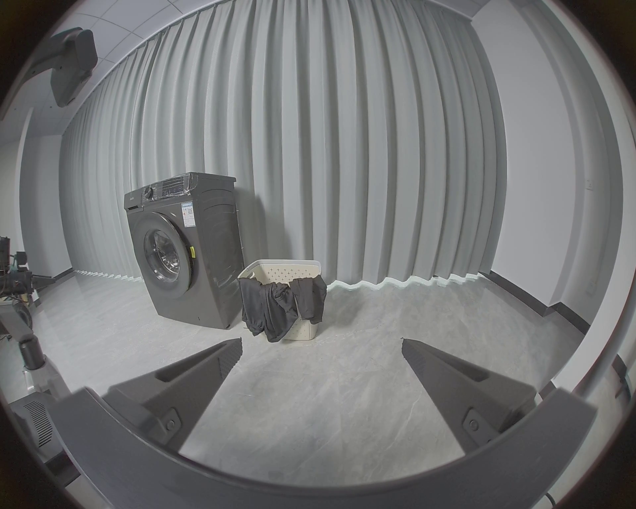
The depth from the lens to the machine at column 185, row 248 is 66 centimetres.
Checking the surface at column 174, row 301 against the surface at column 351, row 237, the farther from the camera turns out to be the surface at column 351, row 237.
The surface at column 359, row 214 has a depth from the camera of 115 centimetres.
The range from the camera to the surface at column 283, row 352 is 75 centimetres.
